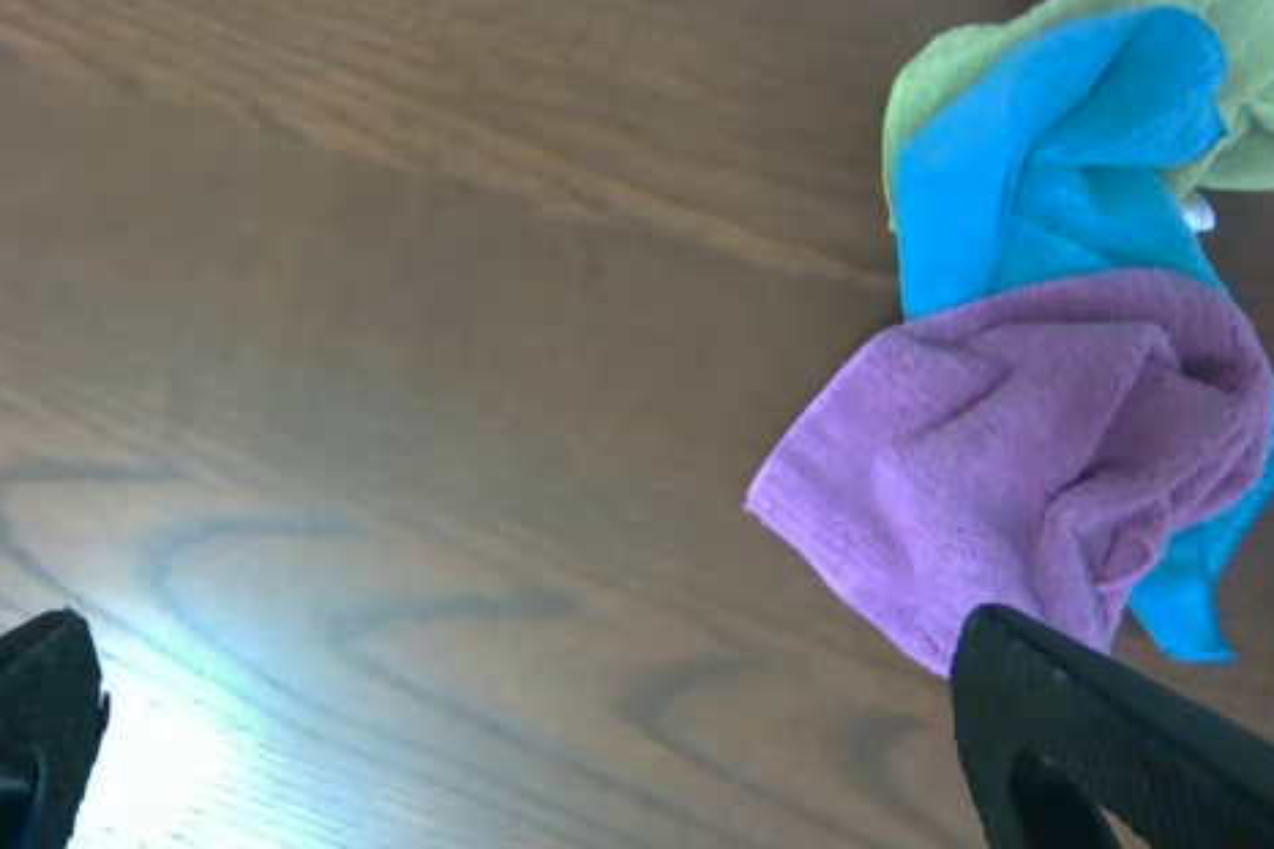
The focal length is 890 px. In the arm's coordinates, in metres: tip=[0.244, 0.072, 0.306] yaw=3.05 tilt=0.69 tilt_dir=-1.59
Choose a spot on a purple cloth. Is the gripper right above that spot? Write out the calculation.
Purple cloth: at (1040, 427)
Where the gripper would land: (557, 613)
Gap right in the picture ≈ 0.193 m
Gap up in the picture ≈ 0.073 m
Picture right, in the arm's axes = (cos(yaw), sin(yaw)) = (cos(3.05), sin(3.05)) = (-0.996, 0.091)
Picture up, in the arm's axes = (-sin(yaw), cos(yaw)) = (-0.091, -0.996)
Move = gap right × picture right + gap up × picture up = 0.193 × (-0.996, 0.091) + 0.073 × (-0.091, -0.996) = (-0.199, -0.055) m
New position = tip + move = (0.244, 0.072) + (-0.199, -0.055) = (0.045, 0.017) m
Length of the move = √((-0.199)² + (-0.055)²) = 0.206 m
Lined up (within 0.02 m)? 0.206 ≥ 0.02, so no
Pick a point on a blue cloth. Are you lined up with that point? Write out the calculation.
Blue cloth: at (1032, 195)
Where the gripper would land: (557, 613)
Gap right in the picture ≈ 0.209 m
Gap up in the picture ≈ 0.176 m
Picture right, in the arm's axes = (cos(yaw), sin(yaw)) = (cos(3.05), sin(3.05)) = (-0.996, 0.091)
Picture up, in the arm's axes = (-sin(yaw), cos(yaw)) = (-0.091, -0.996)
Move = gap right × picture right + gap up × picture up = 0.209 × (-0.996, 0.091) + 0.176 × (-0.091, -0.996) = (-0.224, -0.156) m
New position = tip + move = (0.244, 0.072) + (-0.224, -0.156) = (0.020, -0.084) m
Length of the move = √((-0.224)² + (-0.156)²) = 0.273 m
Lined up (within 0.02 m)? 0.273 ≥ 0.02, so no
